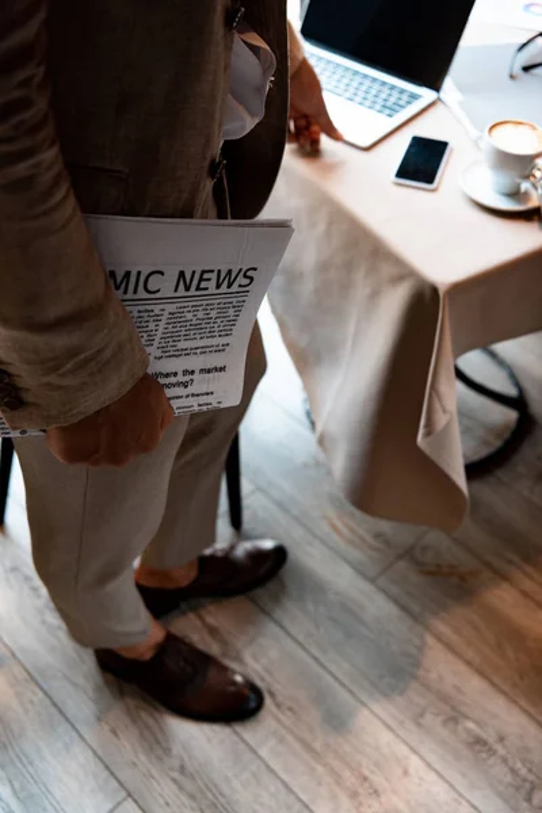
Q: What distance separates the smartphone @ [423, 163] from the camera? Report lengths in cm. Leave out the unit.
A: 212.1
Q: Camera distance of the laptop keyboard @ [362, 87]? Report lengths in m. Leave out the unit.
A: 2.271
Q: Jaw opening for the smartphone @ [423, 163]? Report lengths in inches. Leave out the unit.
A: 3.1
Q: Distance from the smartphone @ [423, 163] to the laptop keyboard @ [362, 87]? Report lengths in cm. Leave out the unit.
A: 25.0
